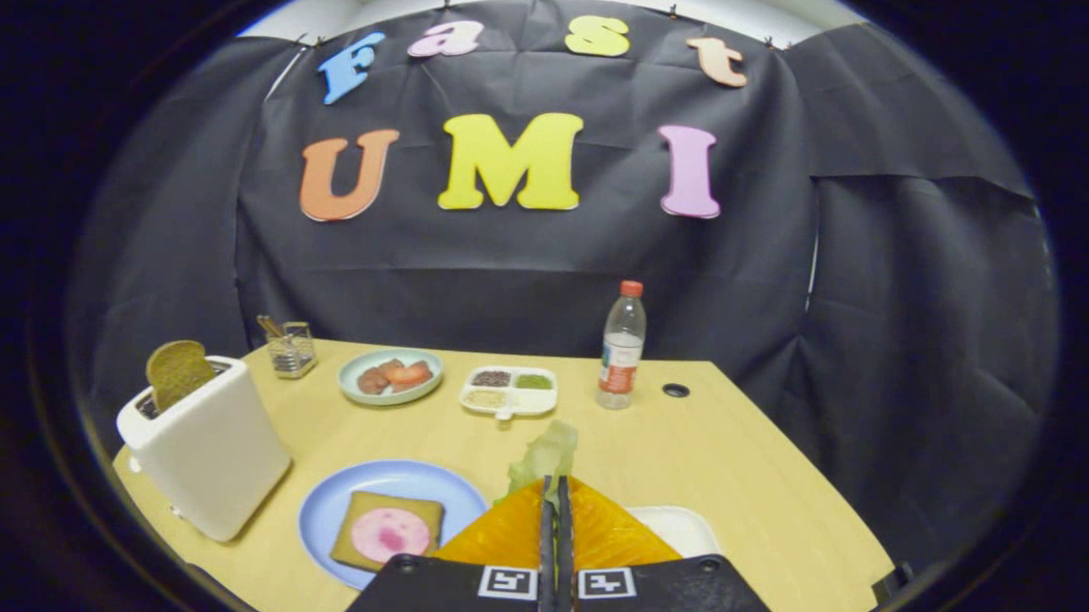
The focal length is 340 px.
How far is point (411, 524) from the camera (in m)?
0.230
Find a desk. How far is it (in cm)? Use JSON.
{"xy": [726, 452], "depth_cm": 43.9}
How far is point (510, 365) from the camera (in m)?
0.696
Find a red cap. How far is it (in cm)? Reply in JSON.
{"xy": [631, 289], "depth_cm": 50.0}
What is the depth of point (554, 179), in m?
0.753
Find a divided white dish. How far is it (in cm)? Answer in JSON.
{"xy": [510, 390], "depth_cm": 55.7}
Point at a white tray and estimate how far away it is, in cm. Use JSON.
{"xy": [678, 526], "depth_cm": 27.9}
